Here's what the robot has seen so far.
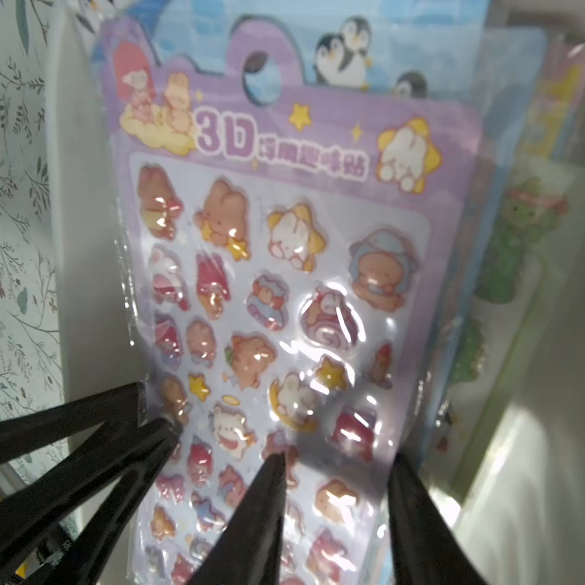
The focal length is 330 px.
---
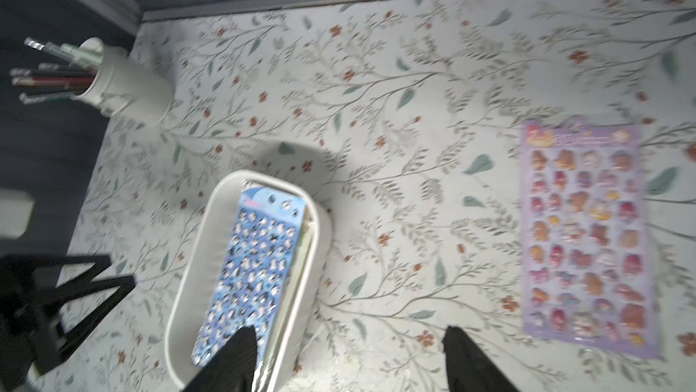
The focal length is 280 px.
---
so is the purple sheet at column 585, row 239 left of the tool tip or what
No.
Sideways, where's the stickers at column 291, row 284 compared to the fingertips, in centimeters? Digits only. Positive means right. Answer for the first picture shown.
-1.3
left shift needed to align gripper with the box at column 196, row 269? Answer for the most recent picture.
Yes.
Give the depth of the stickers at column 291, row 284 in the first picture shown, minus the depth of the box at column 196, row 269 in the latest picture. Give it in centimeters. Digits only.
-25.7
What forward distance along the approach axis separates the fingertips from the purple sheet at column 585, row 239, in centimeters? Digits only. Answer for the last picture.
15.0
